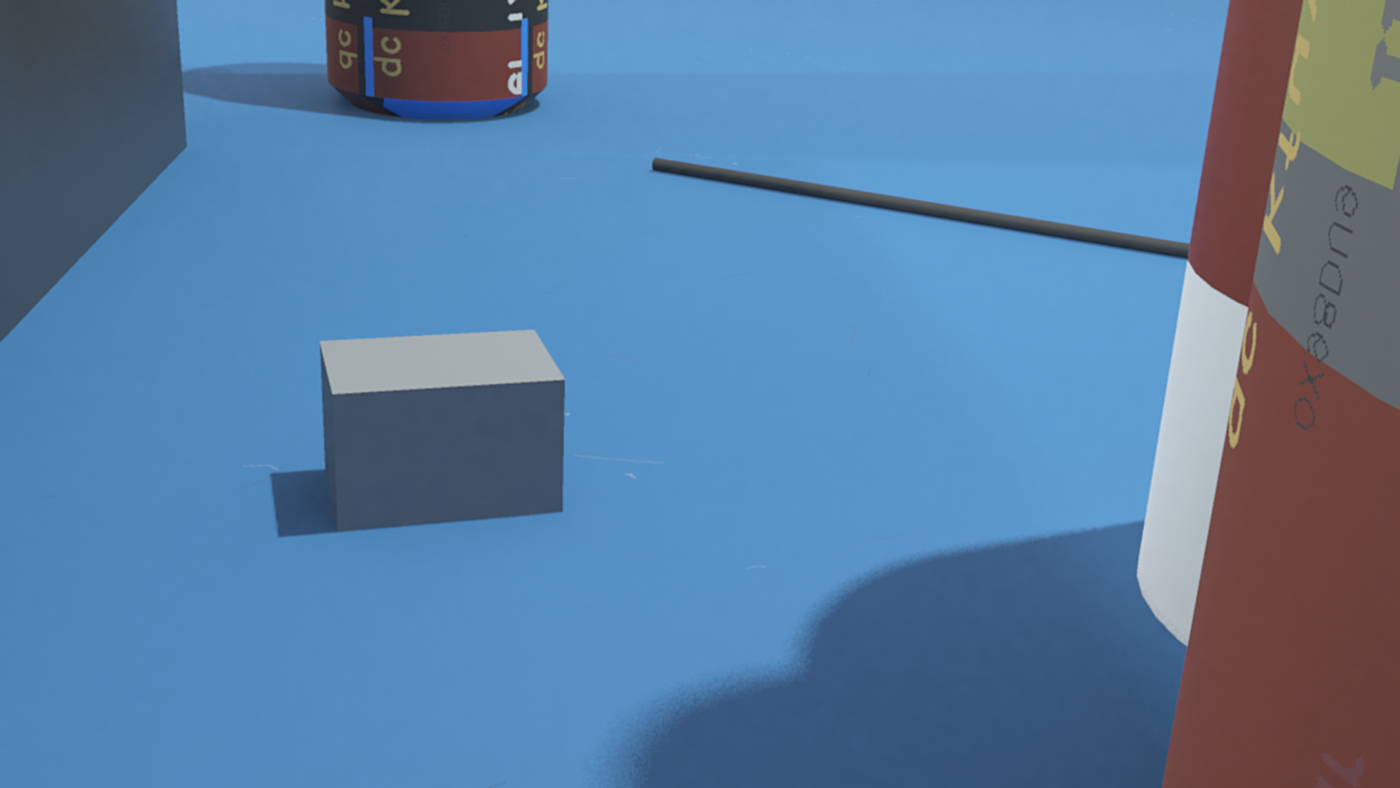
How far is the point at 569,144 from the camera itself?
405 mm

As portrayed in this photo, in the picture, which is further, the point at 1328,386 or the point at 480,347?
the point at 480,347

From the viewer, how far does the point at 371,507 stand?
19.5 cm

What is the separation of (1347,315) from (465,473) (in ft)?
0.42

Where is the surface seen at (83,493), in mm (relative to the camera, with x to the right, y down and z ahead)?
(-78, 13, 202)

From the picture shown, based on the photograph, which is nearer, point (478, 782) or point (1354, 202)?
point (1354, 202)

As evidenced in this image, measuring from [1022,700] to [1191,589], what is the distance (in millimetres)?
26

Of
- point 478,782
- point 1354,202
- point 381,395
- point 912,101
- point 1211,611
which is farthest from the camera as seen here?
point 912,101

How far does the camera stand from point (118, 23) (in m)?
0.32

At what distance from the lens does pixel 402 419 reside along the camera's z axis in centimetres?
19.2

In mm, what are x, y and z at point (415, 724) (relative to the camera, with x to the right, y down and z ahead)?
(-28, 33, 157)

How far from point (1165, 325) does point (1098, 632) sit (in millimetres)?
121

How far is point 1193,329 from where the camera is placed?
175 millimetres

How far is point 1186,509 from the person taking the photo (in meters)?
0.18

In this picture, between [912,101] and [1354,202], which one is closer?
[1354,202]

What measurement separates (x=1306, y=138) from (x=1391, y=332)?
0.02 meters

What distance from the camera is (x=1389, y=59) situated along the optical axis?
8.5 cm

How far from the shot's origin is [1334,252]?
0.09 metres

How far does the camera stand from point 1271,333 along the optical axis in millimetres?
100

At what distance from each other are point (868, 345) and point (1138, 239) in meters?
0.09

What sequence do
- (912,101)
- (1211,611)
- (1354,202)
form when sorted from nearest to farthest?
1. (1354,202)
2. (1211,611)
3. (912,101)

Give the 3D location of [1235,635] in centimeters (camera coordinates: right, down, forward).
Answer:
(3.5, 1.6, 10.3)

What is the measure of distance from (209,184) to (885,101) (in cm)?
21.4
